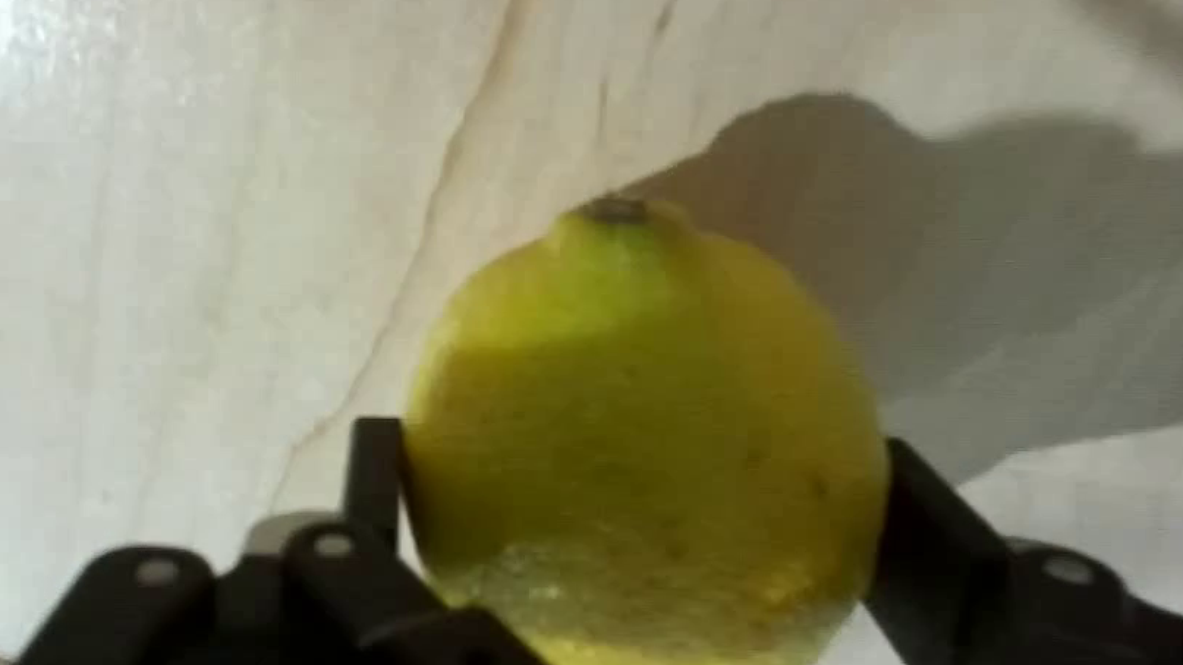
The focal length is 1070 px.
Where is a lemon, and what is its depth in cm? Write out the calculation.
Position in the image: (648, 450)
Edge pixels: (444, 313), (855, 602)
Apparent span = sqrt((855 - 444)^2 + (602 - 313)^2) = 502 px
Real span: about 6.6 cm
Distance from the camera = focal length * real span / apparent span = 1070 * 6.6 / 502 = 14.1 cm
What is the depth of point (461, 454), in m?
0.141
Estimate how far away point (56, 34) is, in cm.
17.3
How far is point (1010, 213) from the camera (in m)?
0.174
